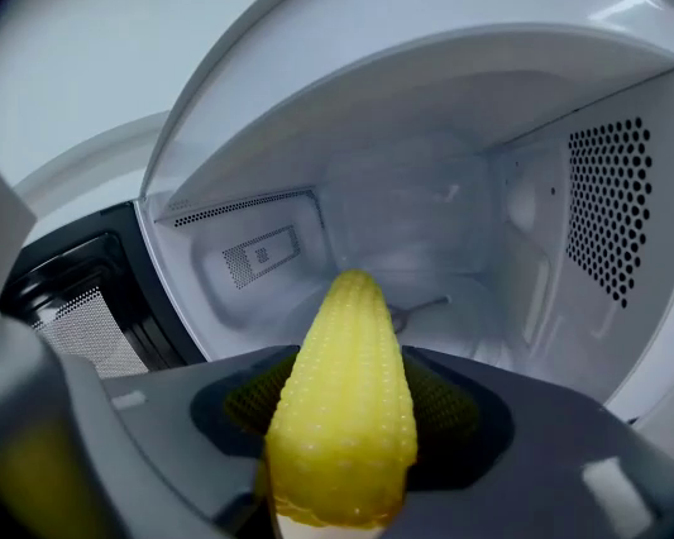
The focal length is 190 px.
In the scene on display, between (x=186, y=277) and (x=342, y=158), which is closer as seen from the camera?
(x=186, y=277)

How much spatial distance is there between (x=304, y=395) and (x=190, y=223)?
19.3 centimetres

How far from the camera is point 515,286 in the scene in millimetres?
128

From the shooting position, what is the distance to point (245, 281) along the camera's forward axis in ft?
0.846

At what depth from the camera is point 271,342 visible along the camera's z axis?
9.44 inches

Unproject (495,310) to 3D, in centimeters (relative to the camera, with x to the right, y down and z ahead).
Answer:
(17.2, 4.8, 16.9)

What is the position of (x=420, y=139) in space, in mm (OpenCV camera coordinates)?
(100, -158, 190)

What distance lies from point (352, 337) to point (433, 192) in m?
0.251

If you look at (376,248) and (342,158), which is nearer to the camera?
(342,158)

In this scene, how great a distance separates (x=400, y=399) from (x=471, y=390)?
0.027 metres

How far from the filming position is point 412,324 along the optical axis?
0.205 metres

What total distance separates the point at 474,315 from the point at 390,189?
21.5cm

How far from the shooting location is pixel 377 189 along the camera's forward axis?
285 millimetres

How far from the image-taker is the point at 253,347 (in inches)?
9.13

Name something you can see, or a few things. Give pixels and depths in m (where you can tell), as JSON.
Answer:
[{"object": "corn", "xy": [340, 384], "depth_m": 0.070}, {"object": "perforated wall", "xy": [606, 206]}]

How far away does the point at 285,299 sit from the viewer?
30.5 cm

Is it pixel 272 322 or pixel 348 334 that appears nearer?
pixel 348 334

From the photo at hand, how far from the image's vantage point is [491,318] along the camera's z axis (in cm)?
16.5
